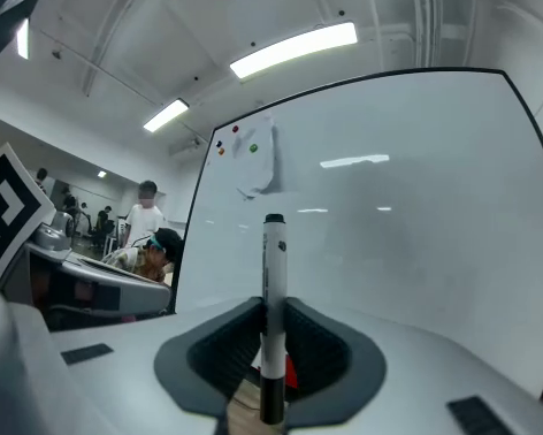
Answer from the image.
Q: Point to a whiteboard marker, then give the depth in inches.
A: 273,310, 4.2 inches
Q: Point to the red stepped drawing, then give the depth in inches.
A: I can't find the red stepped drawing in this picture.
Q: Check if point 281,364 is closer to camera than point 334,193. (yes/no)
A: Yes.
